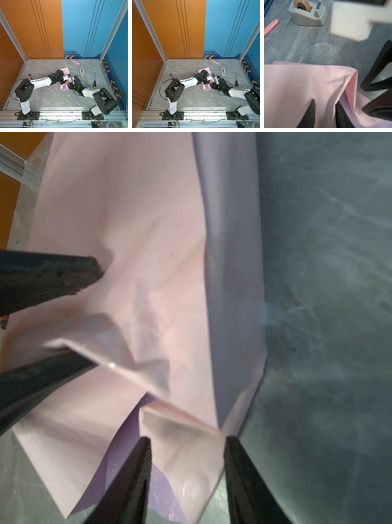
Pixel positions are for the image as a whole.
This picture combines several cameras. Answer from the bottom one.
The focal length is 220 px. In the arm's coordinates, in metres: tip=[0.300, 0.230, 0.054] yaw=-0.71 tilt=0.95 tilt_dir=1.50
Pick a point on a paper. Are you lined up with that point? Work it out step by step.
Paper: pixel (178, 458)
Going straight down, the gripper lands at: (230, 430)
Offset right in the picture ≈ -0.035 m
Offset up in the picture ≈ -0.018 m
Picture right, in the arm's axes = (cos(yaw), sin(yaw)) = (cos(-0.71), sin(-0.71)) = (0.758, -0.652)
Picture up, in the arm's axes = (-sin(yaw), cos(yaw)) = (0.652, 0.758)
Move = offset right × picture right + offset up × picture up = -0.035 × (0.758, -0.652) + (-0.018) × (0.652, 0.758) = (-0.038, 0.009) m
Target = tip + move = (0.300, 0.230) + (-0.038, 0.009) = (0.262, 0.239) m
Length of the move = √((-0.038)² + 0.009²) = 0.039 m
Lined up (within 0.02 m)? 0.039 ≥ 0.02, so no
